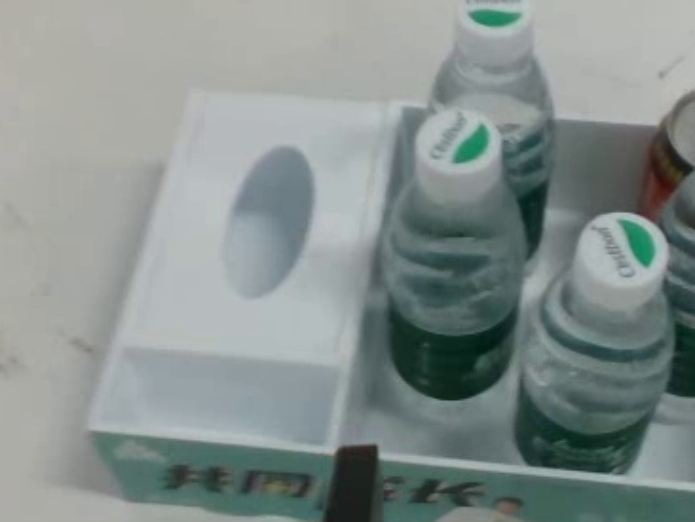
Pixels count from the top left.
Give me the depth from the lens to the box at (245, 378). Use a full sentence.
As far as I can tell, the box at (245, 378) is 51.8 centimetres from the camera.
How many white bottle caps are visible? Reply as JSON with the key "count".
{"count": 3}
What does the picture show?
A white divided box holds clear bottles with green labels and part of a red can, on a pale surface.
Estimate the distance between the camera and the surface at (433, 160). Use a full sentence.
The distance between the lens and the surface at (433, 160) is 41.8 centimetres.
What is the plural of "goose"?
The plural of "goose" is "geese".
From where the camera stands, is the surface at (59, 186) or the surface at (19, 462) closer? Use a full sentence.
Between the surface at (59, 186) and the surface at (19, 462), the one more in the foreground is the surface at (19, 462).
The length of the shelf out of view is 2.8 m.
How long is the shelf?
The shelf is 2.8 m long.
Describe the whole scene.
A white organizer box with a green front edge sits on a pale surface. Its left side has an oval opening and a small empty compartment, while its right side holds clear bottles with white caps and green labels. A reddish can is partly visible at the right edge, and a dark object pokes in at the bottom.
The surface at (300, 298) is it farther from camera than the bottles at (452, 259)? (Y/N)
Y.
